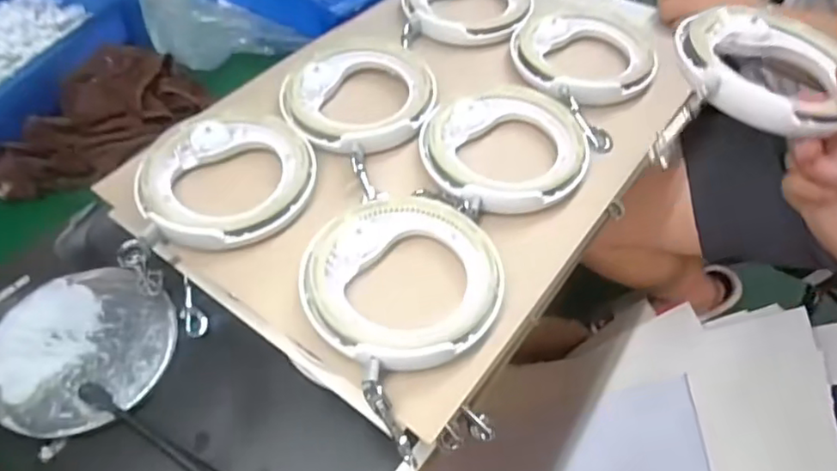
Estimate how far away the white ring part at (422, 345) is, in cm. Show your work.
Opposite edges: (298, 284), (504, 284)
Actual size ≈ 13.8 cm
Size in pixels = 504 - 298 = 206 px
Focal length ≈ 590 px
Depth = focal length · actual size / size in pixels = 590 · 13.8 / 206 = 39.5 cm
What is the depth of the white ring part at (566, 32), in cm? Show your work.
Opposite edges: (510, 54), (656, 54)
Actual size ≈ 13.7 cm
Size in pixels = 656 - 510 = 146 px
Depth = focal length · actual size / size in pixels = 590 · 13.7 / 146 = 55.4 cm
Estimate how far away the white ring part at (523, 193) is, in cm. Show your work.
Opposite edges: (419, 151), (590, 151)
Actual size ≈ 13.8 cm
Size in pixels = 590 - 419 = 171 px
Depth = focal length · actual size / size in pixels = 590 · 13.8 / 171 = 47.6 cm
